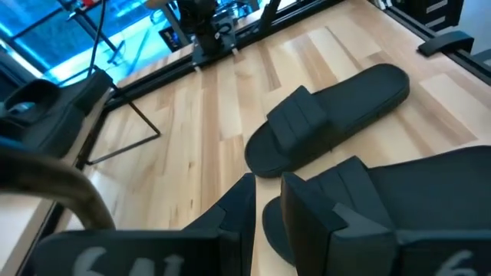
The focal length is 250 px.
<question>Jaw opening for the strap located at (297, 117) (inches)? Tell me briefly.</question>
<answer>The estimated width of the strap located at (297, 117) is 2.6 inches.</answer>
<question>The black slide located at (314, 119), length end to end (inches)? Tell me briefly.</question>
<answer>Along its longest axis, the black slide located at (314, 119) measures 9.5 inches.</answer>
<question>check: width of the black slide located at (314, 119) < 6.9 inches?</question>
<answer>Yes</answer>
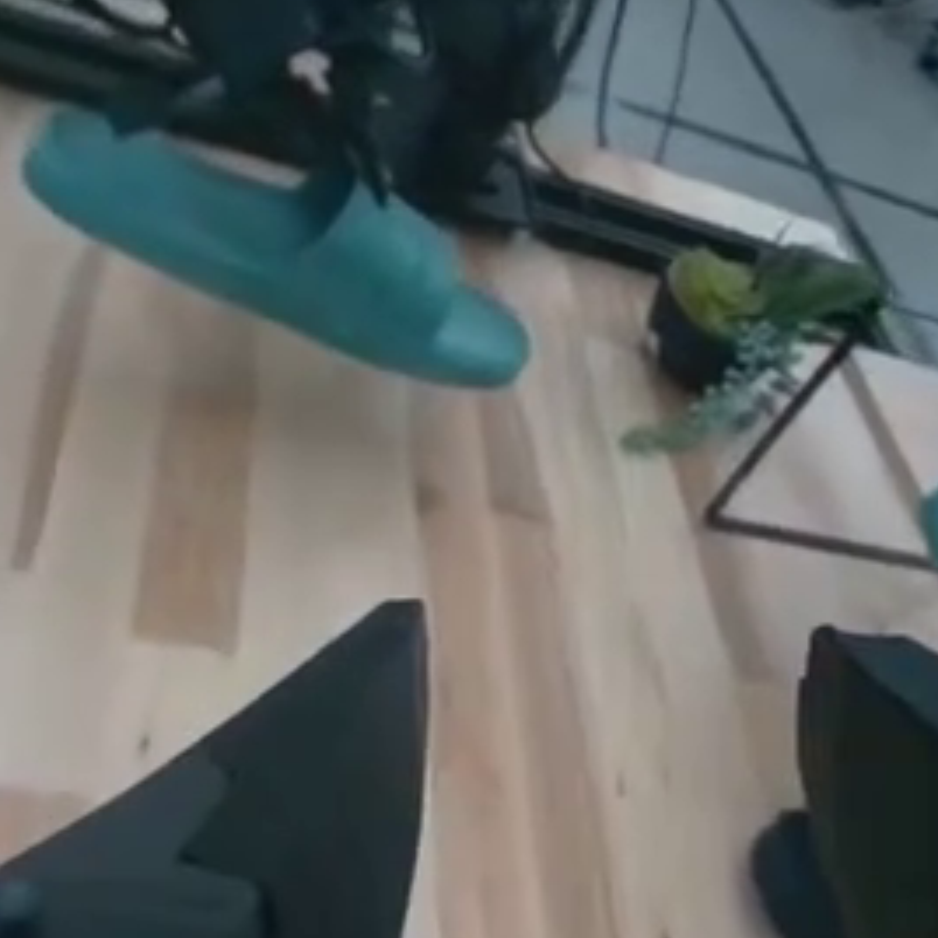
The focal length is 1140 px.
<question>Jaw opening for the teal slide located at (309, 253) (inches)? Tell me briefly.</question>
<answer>The estimated width of the teal slide located at (309, 253) is 2.8 inches.</answer>
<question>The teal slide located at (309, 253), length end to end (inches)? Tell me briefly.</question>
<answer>Along its longest axis, the teal slide located at (309, 253) measures 9.8 inches.</answer>
